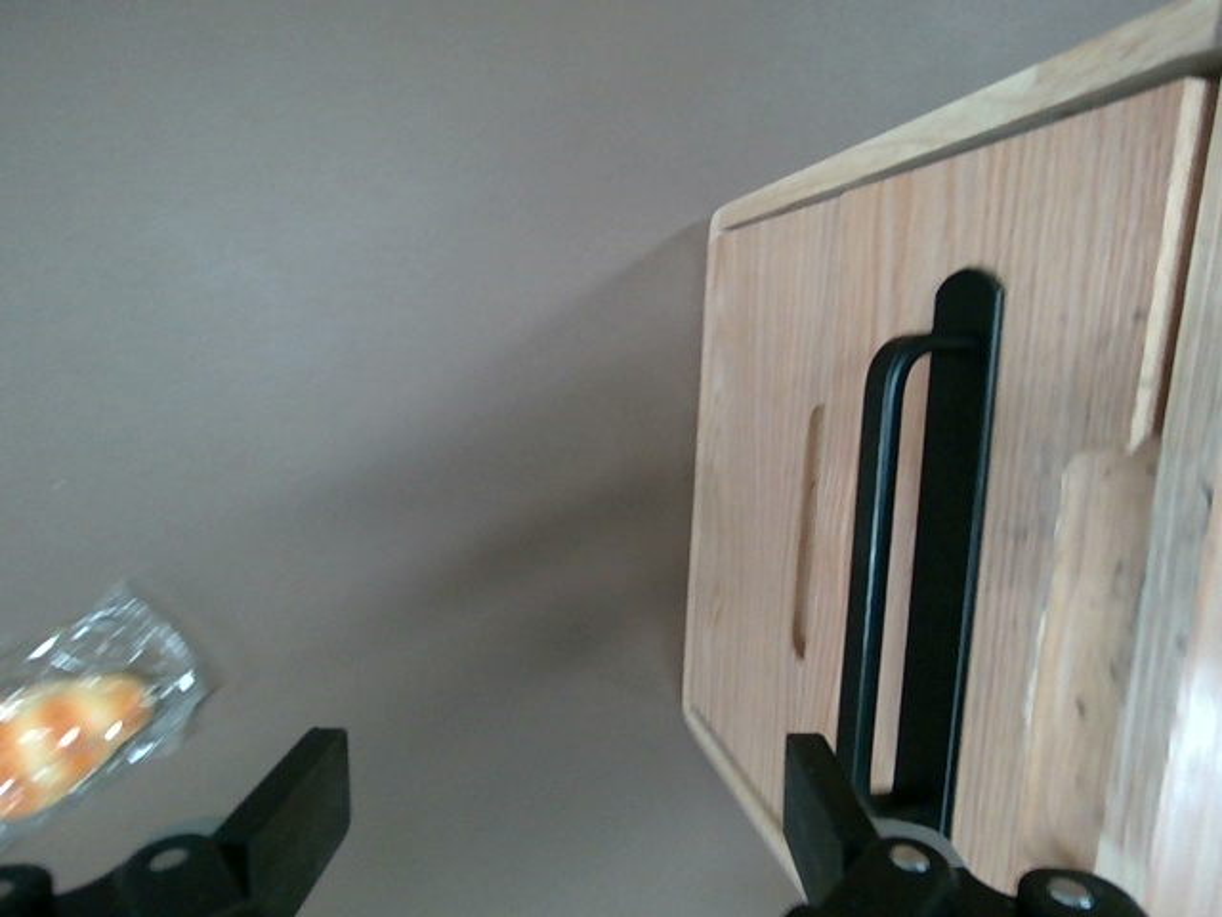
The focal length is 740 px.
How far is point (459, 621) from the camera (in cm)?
45.1
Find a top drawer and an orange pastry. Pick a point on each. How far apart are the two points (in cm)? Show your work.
Top drawer: pixel (1041, 342), depth ~ 20.5 cm
Orange pastry: pixel (84, 719), depth ~ 38.6 cm
Gap in the image plane ~ 43.1 cm
Depth gap = 38.6 - 20.5 = 18.1 cm
Total distance = sqrt(gap in the image plane**2 + depth gap**2) = sqrt(43.1**2 + 18.1**2) = 46.7 cm
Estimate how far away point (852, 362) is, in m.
0.293
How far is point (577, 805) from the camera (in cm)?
48.8
